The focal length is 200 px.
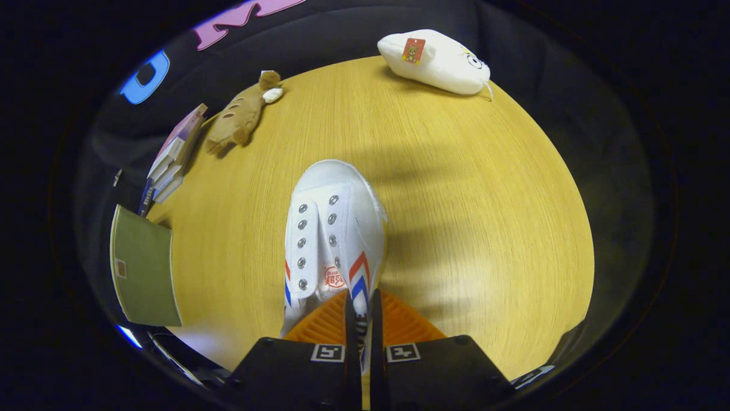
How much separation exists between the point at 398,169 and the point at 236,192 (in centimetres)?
24.6

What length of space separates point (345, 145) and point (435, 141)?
11.7 centimetres

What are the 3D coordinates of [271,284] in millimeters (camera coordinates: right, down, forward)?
(-106, 100, 188)

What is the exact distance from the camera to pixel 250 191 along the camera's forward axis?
258mm

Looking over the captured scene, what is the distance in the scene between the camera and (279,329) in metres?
0.162

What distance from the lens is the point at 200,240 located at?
0.810ft

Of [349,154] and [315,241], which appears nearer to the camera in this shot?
[315,241]

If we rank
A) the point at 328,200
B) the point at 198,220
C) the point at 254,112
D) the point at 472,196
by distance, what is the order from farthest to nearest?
the point at 254,112 > the point at 198,220 > the point at 472,196 > the point at 328,200

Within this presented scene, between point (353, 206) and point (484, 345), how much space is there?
198mm

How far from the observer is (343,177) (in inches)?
6.51

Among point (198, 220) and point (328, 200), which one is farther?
point (198, 220)

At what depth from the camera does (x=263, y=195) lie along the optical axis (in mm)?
247

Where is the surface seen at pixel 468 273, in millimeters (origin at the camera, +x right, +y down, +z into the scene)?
(95, 70, 153)

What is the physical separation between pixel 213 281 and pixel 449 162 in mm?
371

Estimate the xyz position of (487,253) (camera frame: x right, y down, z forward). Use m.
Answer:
(0.117, 0.051, 0.157)

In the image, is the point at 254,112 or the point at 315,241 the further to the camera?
the point at 254,112

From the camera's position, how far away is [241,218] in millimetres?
239

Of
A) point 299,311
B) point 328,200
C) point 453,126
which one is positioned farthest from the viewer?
point 453,126

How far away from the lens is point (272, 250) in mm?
206

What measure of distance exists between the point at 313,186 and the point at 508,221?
19.6 cm

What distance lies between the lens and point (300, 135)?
0.941 feet

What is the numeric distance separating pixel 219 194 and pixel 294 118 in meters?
0.207

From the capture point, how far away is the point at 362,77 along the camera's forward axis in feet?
1.124
